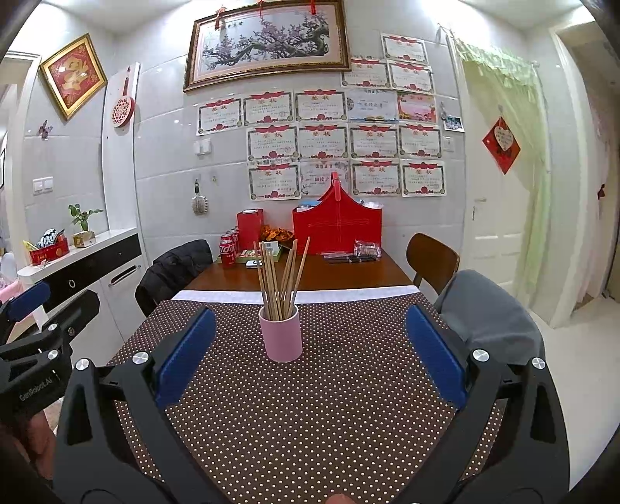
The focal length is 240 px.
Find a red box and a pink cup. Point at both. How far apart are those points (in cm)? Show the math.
Red box: at (250, 223), depth ≈ 113.5 cm
Pink cup: at (281, 336), depth ≈ 43.0 cm
Gap in the image plane ≈ 35.4 cm
Depth gap = 113.5 - 43.0 = 70.5 cm
Distance = sqrt(gap in the image plane^2 + depth gap^2) = sqrt(35.4^2 + 70.5^2) = 78.9 cm
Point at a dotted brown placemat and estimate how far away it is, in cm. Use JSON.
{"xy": [352, 417], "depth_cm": 30.4}
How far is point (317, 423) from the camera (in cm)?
29.7
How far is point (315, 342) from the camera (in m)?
0.510
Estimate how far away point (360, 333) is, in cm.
52.6
